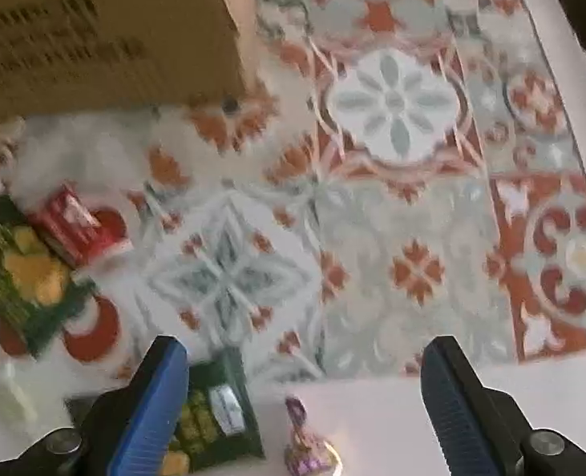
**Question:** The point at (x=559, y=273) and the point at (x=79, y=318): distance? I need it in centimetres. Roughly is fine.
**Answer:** About 24 cm.

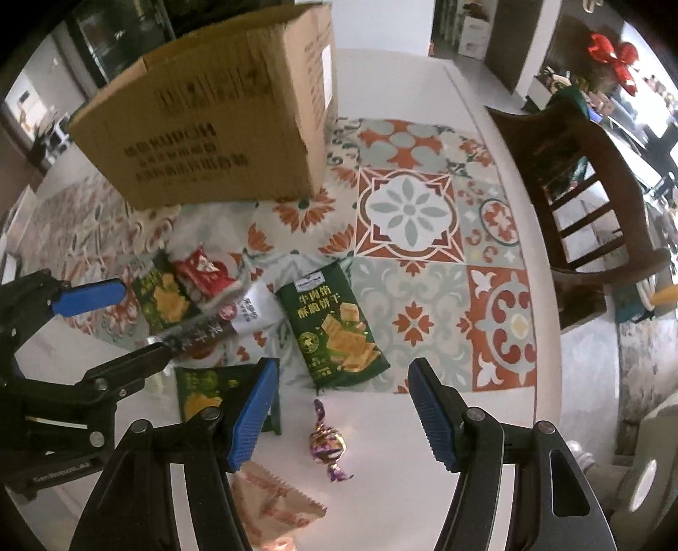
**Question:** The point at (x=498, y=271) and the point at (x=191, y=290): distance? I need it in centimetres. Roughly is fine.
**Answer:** About 25 cm.

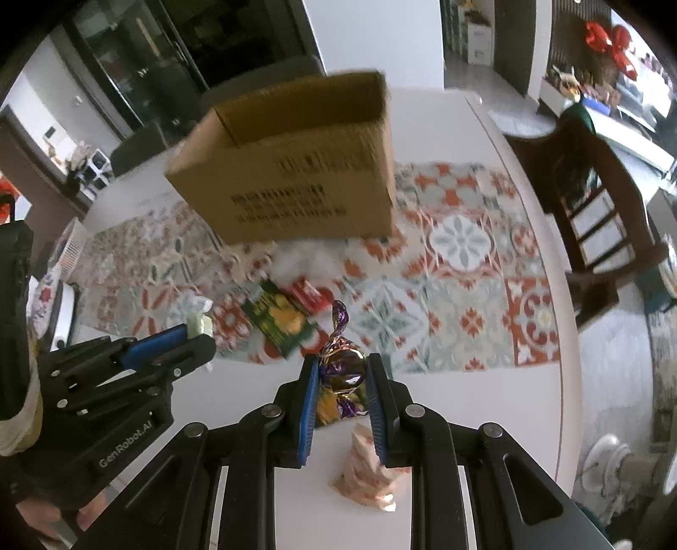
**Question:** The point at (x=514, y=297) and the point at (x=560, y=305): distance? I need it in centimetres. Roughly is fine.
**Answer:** About 6 cm.

